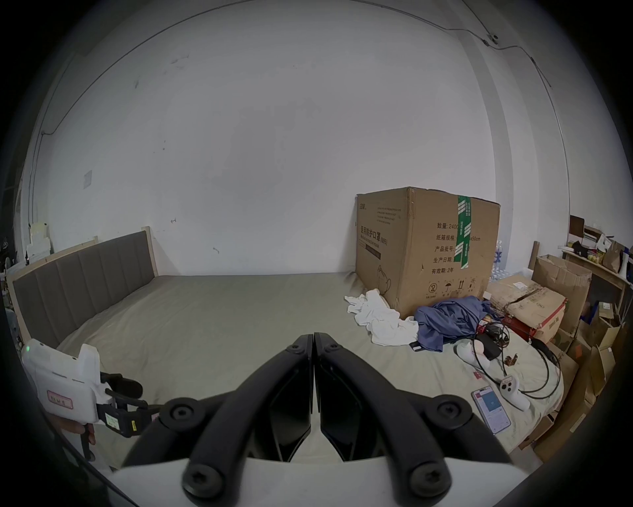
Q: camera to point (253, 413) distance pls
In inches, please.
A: 1.7 inches
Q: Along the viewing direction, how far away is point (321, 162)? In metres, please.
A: 1.046 metres
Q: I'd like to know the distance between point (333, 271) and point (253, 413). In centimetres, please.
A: 119.8 centimetres
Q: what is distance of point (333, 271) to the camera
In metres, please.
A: 1.232 metres
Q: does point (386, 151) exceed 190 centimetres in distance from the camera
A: no
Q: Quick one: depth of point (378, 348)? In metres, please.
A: 0.520 metres
